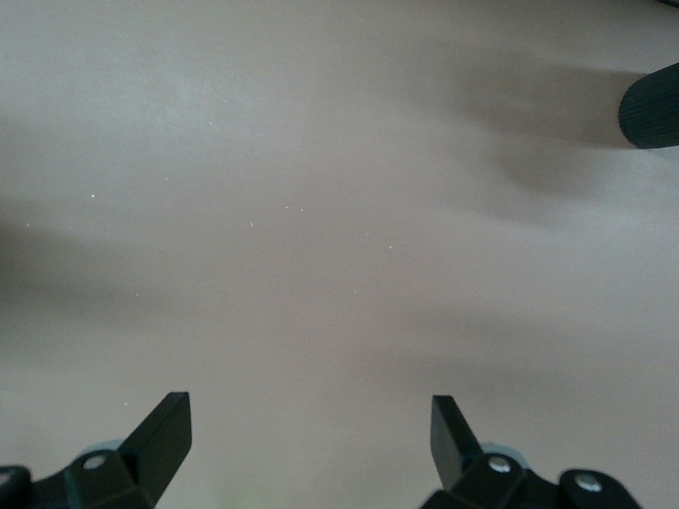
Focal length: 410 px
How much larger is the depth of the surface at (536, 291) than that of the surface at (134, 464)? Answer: 46.1 centimetres
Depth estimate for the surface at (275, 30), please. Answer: 52.1 centimetres
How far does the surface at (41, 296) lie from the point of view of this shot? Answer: 57.9 centimetres
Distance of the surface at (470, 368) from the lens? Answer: 59.3 centimetres
